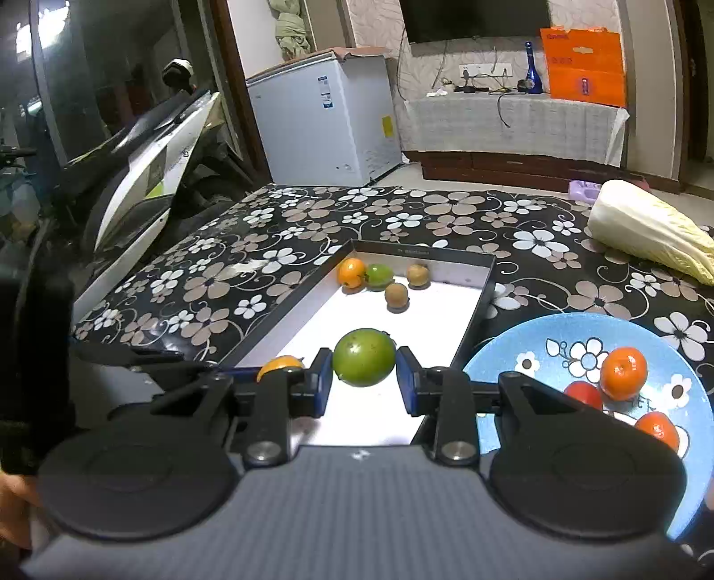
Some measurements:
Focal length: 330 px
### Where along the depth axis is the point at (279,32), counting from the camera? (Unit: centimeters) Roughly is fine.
about 201cm

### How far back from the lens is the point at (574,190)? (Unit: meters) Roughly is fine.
about 1.35m

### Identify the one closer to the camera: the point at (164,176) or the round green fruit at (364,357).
the round green fruit at (364,357)

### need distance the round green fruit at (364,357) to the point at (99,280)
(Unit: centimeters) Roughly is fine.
about 113cm

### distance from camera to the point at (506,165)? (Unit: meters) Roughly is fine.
about 1.62m

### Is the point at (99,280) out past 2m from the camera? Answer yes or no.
no

